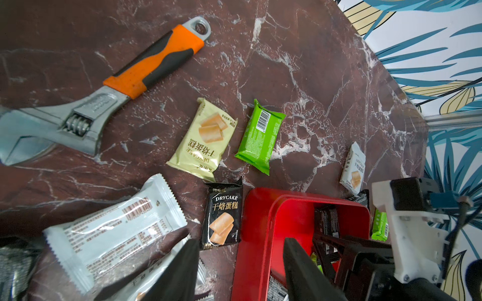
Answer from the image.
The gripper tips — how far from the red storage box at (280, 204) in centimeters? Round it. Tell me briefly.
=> Around 9 cm, I'd say.
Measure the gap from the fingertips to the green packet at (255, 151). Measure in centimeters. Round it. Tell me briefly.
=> It measures 13 cm.
